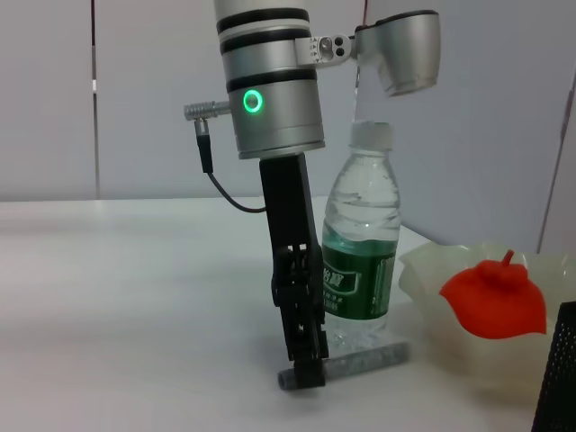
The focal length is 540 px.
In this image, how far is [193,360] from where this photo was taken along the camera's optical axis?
1.307 feet

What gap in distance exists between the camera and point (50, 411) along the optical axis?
33.1 cm

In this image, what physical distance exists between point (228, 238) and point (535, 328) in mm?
370

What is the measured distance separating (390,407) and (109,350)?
204 millimetres

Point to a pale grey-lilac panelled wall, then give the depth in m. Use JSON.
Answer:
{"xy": [135, 99], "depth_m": 0.778}

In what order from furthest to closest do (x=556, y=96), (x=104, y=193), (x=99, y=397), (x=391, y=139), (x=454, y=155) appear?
1. (x=104, y=193)
2. (x=454, y=155)
3. (x=556, y=96)
4. (x=391, y=139)
5. (x=99, y=397)

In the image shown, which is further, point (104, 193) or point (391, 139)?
point (104, 193)

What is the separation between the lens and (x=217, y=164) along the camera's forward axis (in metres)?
0.84

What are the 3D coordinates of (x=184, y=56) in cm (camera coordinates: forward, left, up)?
(78.0, 15.7, 23.0)

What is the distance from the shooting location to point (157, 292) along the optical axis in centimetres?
50.3

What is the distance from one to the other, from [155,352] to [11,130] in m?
0.48

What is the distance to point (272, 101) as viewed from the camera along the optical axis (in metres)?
0.30

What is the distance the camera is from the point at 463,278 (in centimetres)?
44.8

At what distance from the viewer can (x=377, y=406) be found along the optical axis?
0.36 metres

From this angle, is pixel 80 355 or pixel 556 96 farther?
pixel 556 96

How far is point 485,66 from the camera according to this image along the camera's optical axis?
64.1cm

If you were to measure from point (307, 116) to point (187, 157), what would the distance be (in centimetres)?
55.1

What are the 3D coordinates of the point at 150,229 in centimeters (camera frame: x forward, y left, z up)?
(67.7, 17.8, -1.5)
